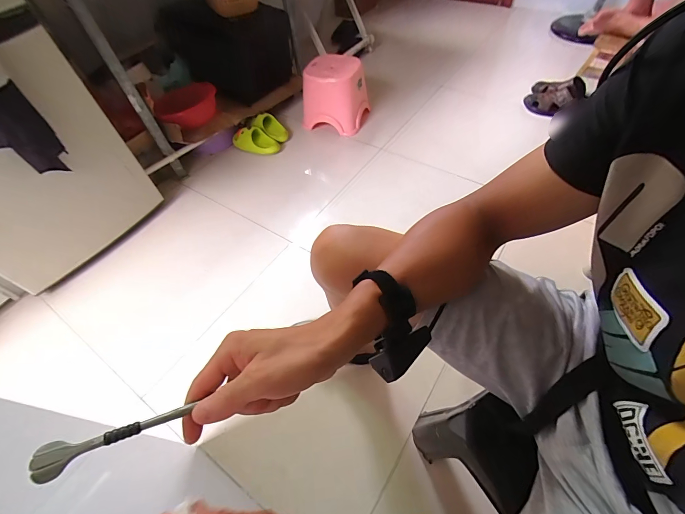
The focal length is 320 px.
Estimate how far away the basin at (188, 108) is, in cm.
124.5
